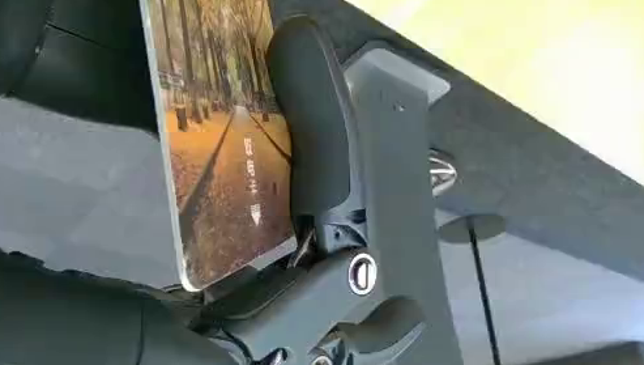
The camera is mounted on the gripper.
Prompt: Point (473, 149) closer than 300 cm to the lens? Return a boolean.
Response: True

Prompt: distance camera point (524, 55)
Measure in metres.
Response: Roughly 0.276 m

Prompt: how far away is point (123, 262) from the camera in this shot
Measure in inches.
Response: Roughly 100.3 in

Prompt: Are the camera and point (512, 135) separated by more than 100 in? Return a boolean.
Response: False

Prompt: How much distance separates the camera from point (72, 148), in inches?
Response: Roughly 68.6 in

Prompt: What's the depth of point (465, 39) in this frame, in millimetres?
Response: Roughly 264 mm

